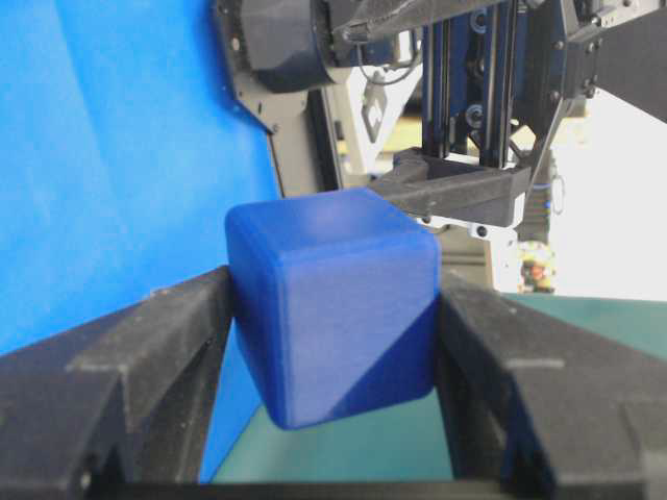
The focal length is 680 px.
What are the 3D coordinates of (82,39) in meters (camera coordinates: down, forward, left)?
(-0.150, 0.461, 0.168)

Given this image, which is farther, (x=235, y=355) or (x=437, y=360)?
(x=235, y=355)

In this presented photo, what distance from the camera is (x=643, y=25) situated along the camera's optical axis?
0.906 feet

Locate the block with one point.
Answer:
[330,303]

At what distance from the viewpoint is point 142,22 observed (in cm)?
51.9

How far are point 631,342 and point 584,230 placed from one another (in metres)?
2.490

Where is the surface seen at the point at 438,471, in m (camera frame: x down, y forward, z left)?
(0.203, 0.648, -0.105)

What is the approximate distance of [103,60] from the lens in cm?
48.1

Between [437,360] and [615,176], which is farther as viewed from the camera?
[615,176]

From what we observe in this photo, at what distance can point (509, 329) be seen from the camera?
0.106 metres

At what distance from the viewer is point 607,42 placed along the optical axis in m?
0.282

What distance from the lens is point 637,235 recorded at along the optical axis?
10.033ft

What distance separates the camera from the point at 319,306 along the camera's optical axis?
0.127 m

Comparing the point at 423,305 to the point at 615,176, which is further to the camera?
the point at 615,176

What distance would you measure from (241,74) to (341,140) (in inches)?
20.97

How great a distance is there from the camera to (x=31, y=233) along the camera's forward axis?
0.427 meters

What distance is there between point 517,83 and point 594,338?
228mm
